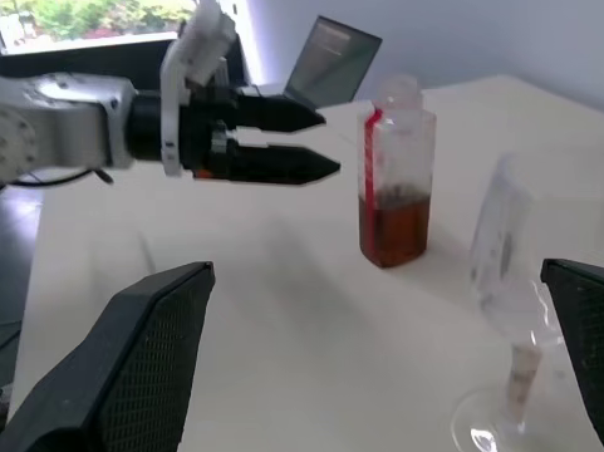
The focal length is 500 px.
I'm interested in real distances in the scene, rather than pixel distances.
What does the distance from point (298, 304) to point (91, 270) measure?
7.74 inches

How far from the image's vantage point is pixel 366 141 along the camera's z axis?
0.366 metres

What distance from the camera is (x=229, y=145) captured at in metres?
0.323

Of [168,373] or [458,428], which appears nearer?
[168,373]

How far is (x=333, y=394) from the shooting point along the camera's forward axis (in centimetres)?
31.4

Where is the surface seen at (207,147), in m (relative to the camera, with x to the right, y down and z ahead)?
(-0.061, -0.051, 0.326)

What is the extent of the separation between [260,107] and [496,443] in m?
0.268

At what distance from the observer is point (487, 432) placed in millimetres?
279

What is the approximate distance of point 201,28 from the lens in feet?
0.939

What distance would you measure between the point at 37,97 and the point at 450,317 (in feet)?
1.035

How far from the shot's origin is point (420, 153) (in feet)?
1.211

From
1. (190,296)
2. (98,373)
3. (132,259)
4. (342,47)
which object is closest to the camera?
(98,373)

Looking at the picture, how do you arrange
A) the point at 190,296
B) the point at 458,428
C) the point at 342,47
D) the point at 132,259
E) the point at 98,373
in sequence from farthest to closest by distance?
the point at 342,47 → the point at 132,259 → the point at 458,428 → the point at 190,296 → the point at 98,373

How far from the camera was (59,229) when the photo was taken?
518 mm

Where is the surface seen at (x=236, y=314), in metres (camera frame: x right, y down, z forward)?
(-0.050, 0.069, 0.385)

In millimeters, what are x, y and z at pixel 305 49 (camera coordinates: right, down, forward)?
(9, -384, 1079)

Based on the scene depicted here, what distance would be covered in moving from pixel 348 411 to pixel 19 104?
27.2 cm

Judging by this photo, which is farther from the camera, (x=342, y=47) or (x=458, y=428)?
(x=342, y=47)

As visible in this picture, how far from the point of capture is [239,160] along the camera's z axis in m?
0.326

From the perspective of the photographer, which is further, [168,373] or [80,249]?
[80,249]

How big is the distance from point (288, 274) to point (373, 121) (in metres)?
0.148

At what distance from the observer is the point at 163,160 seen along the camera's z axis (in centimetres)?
32.3

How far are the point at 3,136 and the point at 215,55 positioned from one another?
0.445 ft
